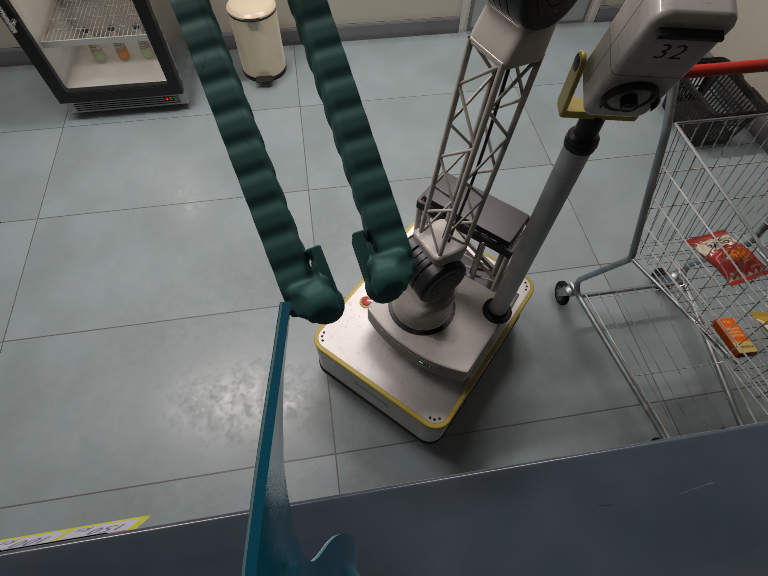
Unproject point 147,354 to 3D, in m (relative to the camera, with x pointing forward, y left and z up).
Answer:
(1.757, 0.903, -0.254)

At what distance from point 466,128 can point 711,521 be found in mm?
2367

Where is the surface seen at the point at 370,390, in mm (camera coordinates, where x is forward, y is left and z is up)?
(1468, 43, -327)

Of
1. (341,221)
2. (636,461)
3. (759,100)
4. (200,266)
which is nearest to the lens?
(636,461)

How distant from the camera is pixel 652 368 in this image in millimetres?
1768

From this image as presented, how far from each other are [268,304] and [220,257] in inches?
12.93

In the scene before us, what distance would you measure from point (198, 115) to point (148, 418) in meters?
1.611

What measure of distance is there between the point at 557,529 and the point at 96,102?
9.288 feet

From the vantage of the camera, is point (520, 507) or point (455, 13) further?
point (455, 13)

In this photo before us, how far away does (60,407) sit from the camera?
1649 millimetres

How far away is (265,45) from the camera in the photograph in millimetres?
2427

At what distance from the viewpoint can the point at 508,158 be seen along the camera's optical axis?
2.329 m

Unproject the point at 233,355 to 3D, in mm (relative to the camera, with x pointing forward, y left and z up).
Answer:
(1762, 576, -259)

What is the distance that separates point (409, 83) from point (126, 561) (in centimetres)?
270.5

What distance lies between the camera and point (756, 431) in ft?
1.089

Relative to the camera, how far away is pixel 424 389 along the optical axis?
1420 millimetres

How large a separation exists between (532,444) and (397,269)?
5.069 ft

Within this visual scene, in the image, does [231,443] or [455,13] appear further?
[455,13]

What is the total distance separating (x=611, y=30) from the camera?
24.97 inches

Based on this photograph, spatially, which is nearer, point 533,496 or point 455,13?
point 533,496

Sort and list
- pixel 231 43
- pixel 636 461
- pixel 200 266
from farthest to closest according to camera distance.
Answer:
pixel 231 43 → pixel 200 266 → pixel 636 461

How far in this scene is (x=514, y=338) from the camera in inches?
71.70

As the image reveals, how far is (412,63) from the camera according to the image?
271.3cm
